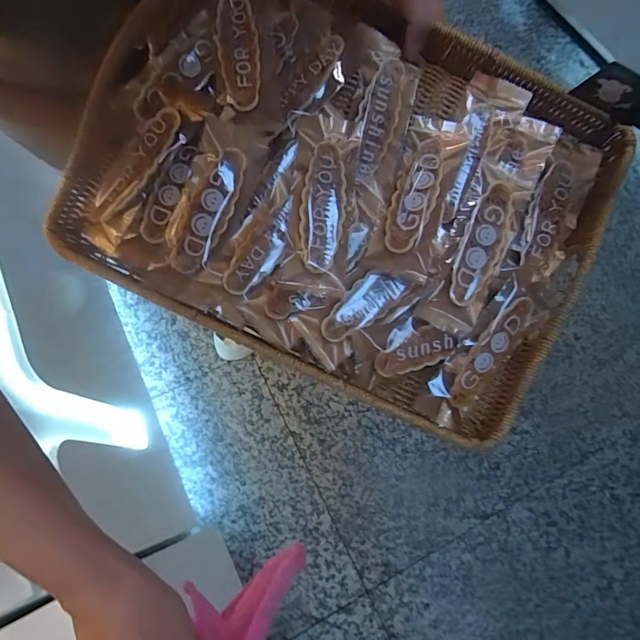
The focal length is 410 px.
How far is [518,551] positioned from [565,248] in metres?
0.842

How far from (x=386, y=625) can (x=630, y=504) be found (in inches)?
24.96

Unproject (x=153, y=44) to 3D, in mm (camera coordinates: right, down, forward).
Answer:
(-135, -222, 345)

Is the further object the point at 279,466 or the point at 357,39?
the point at 279,466

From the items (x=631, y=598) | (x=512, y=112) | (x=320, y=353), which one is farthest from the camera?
(x=631, y=598)

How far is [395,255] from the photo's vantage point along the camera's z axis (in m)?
0.324

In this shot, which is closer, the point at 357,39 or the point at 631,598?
the point at 357,39

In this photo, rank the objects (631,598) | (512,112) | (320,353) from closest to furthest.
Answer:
(320,353) → (512,112) → (631,598)

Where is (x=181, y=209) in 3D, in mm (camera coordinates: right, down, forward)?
(-108, -86, 328)

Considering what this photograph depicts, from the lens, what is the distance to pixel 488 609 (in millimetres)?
864

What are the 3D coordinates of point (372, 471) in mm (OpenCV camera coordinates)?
(124, 362, 962)

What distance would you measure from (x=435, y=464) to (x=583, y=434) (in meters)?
0.384

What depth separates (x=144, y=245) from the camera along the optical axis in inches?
13.06

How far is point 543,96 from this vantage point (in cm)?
35.3

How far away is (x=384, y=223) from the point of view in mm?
334

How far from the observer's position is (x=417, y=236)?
32.4cm

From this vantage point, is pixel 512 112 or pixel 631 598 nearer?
pixel 512 112

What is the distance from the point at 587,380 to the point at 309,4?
1.052 m

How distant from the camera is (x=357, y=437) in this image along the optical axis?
99.3cm

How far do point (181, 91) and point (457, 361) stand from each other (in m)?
0.315

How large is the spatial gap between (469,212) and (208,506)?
0.888 m

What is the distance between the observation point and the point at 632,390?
3.378 ft

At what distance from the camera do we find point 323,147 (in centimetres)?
33.5
